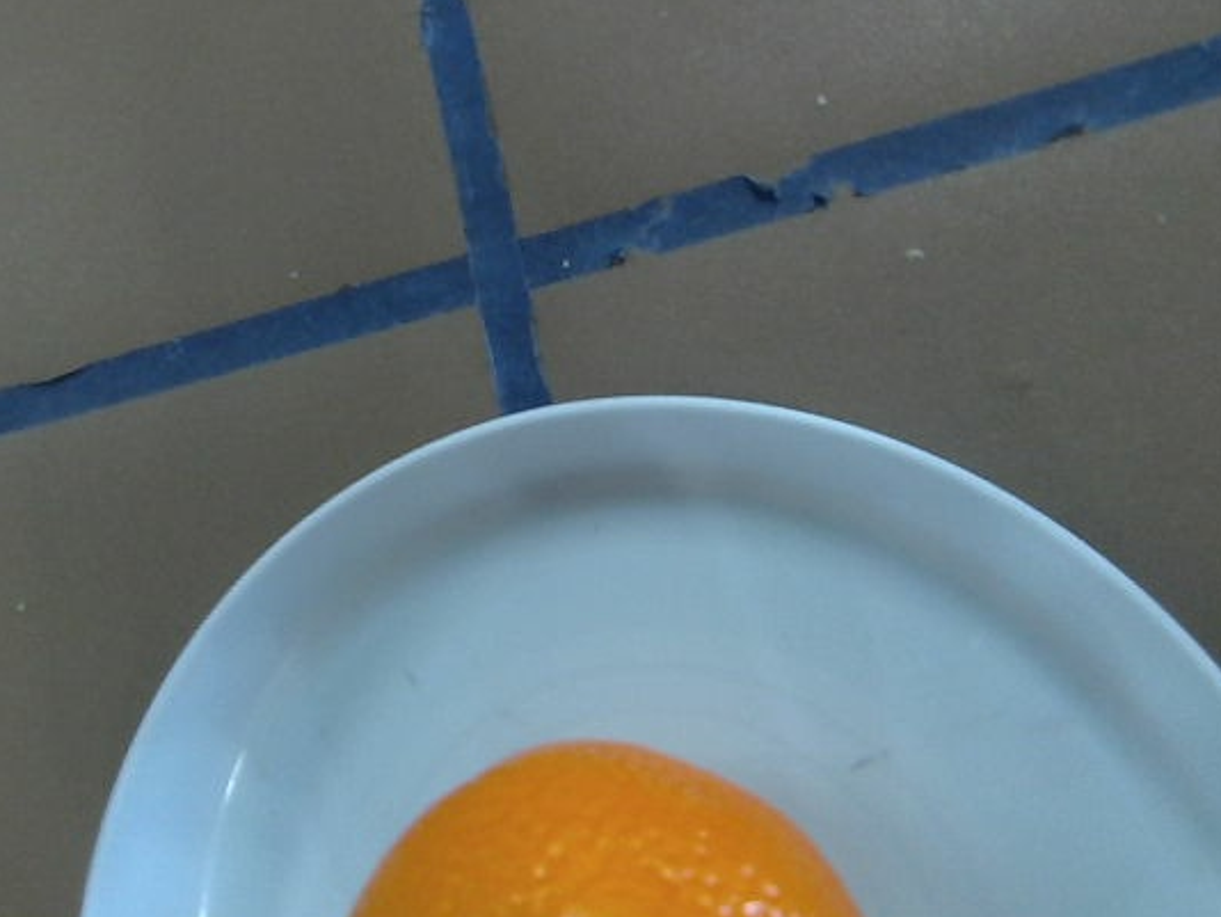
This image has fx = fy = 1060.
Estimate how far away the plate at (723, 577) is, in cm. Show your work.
True size ≈ 15.7 cm
Opposite edges: (172, 670), (1217, 670)
Size in the image = 1217 - 172 = 1045 px
Distance = focal length * true size / size in the image = 1060 * 15.7 / 1045 = 15.9 cm
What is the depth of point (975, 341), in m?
0.172
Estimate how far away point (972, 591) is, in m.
0.159
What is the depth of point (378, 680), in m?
0.185
